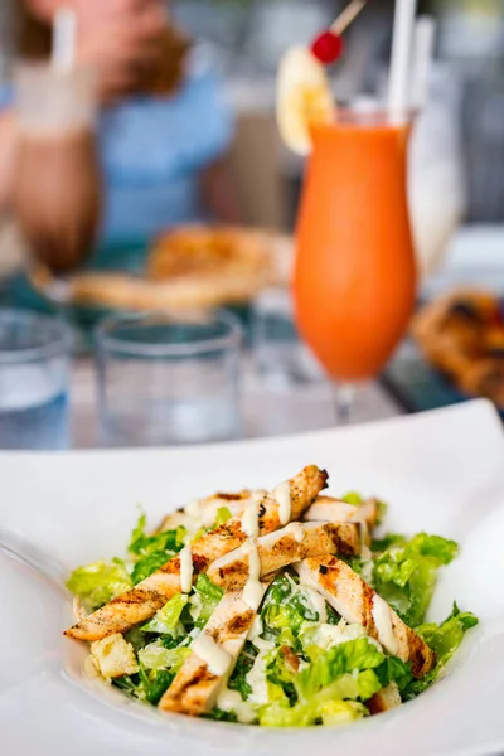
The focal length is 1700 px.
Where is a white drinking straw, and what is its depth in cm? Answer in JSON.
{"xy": [422, 61], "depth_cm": 94.0}
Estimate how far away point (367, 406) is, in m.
0.971
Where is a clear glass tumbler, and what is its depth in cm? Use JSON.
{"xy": [169, 378], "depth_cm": 91.1}
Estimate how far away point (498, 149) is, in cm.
176.8
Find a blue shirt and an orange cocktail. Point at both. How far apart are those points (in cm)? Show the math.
Blue shirt: pixel (161, 156), depth ~ 182.7 cm
Orange cocktail: pixel (354, 246), depth ~ 91.0 cm
Difference across the image ~ 22.5 cm
Depth difference = 182.7 - 91.0 = 91.7 cm
Straight-line distance = sqrt(difference across the image**2 + depth difference**2) = sqrt(22.5**2 + 91.7**2) = 94.4 cm
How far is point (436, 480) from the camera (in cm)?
77.2
